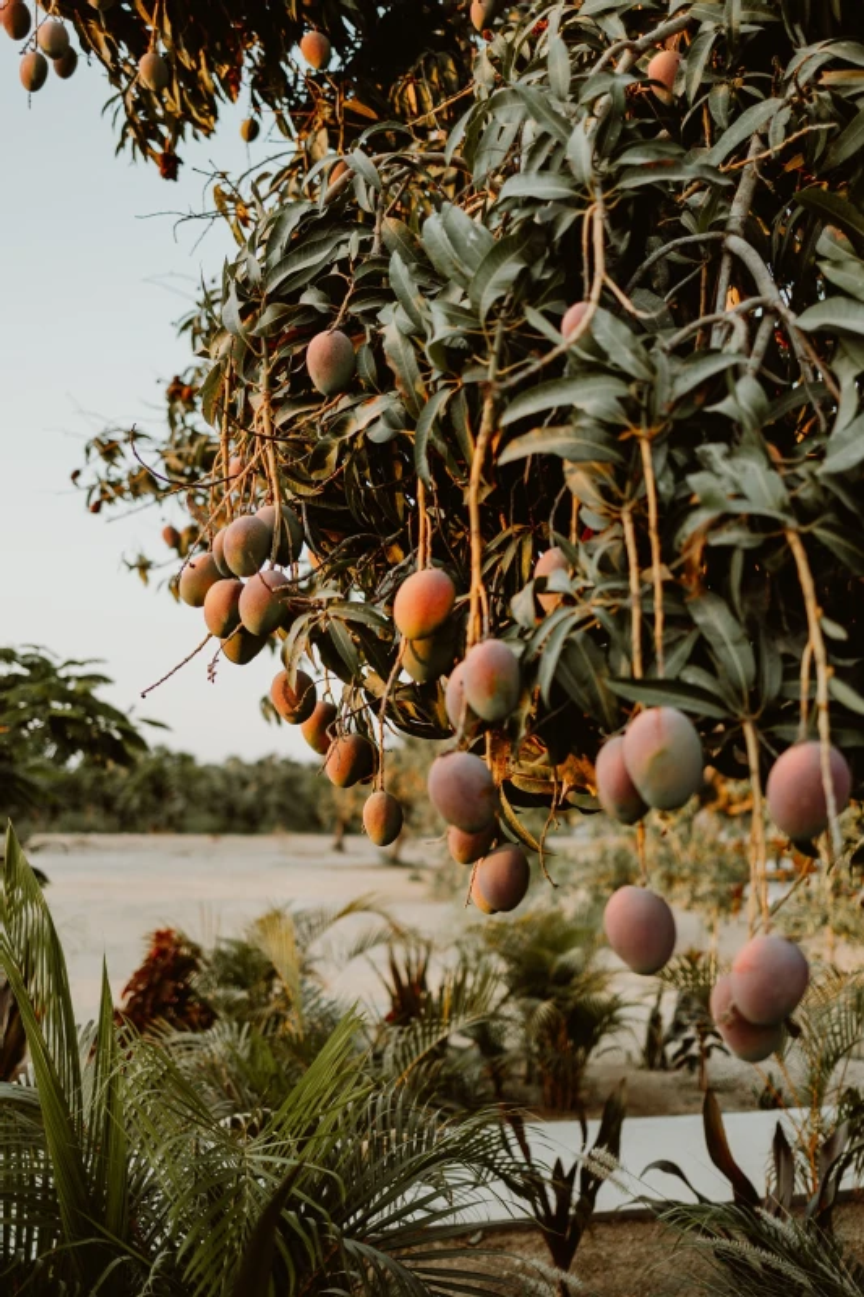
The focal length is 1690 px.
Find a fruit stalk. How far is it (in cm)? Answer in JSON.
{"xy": [819, 683], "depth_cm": 164.7}
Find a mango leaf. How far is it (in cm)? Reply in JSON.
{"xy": [573, 394], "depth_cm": 184.1}
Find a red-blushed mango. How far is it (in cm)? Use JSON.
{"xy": [806, 790], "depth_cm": 166.4}
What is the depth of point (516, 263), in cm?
203.2
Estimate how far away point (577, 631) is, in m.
1.839
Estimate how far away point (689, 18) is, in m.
2.394
